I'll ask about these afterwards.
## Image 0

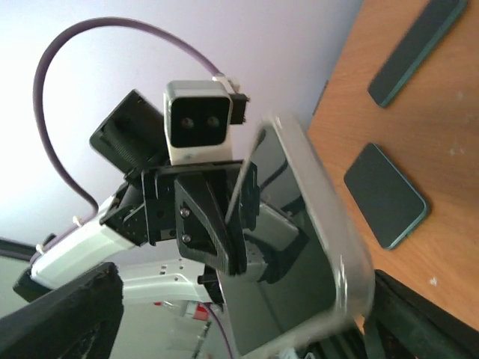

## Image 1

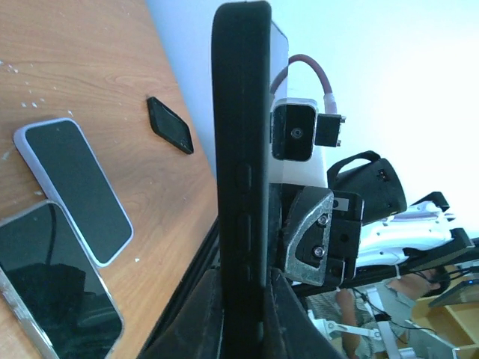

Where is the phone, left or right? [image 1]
left
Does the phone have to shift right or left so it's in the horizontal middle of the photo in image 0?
left
